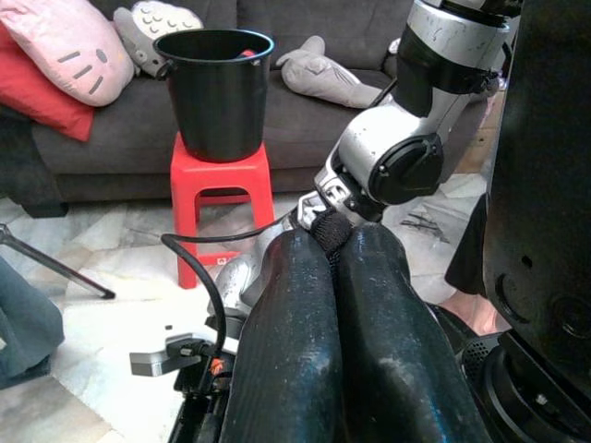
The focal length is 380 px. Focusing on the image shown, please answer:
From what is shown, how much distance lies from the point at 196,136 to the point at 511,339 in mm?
838

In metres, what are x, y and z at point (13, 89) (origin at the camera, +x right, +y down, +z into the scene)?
(-0.745, -0.331, 0.976)

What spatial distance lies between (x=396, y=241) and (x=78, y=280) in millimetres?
1135

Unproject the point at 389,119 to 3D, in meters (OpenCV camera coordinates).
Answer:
(0.076, -0.081, 0.312)

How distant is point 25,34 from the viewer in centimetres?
95.1

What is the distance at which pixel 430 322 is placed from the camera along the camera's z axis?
0.063 m

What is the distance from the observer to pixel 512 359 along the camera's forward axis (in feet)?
0.902

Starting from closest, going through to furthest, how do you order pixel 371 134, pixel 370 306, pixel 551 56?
1. pixel 370 306
2. pixel 551 56
3. pixel 371 134

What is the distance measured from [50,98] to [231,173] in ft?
1.837

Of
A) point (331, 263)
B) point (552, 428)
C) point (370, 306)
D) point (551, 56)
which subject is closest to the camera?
point (370, 306)

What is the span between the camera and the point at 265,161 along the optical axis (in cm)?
100.9

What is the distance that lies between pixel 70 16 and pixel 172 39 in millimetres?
396

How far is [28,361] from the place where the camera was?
844mm

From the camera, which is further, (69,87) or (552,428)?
(69,87)

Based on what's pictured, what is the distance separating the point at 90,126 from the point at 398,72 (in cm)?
113.8

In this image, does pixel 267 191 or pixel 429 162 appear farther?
pixel 267 191

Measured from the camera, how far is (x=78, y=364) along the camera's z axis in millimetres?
983

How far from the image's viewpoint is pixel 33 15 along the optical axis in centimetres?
98.4

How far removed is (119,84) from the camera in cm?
117.0

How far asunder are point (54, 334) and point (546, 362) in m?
0.984

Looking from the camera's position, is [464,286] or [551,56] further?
[464,286]

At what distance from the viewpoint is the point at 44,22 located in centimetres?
100.0

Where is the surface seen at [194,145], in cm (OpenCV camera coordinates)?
(-26.5, -18.3, 95.4)
